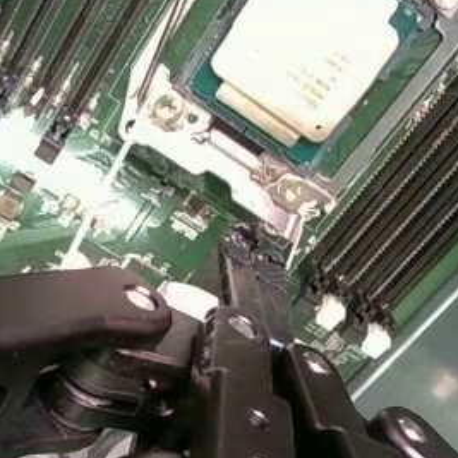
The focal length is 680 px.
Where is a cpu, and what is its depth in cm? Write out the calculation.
Pixel: (314, 48)
Endpoints: (245, 2), (369, 85)
Size in the image = sqrt((369 - 245)^2 + (85 - 2)^2) = 149 px
Actual size: about 4.3 cm
Distance from the camera = focal length * actual size / size in the image = 680 * 4.3 / 149 = 19.6 cm
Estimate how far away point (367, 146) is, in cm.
21.3
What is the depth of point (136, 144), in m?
0.213
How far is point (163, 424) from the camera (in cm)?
11.7
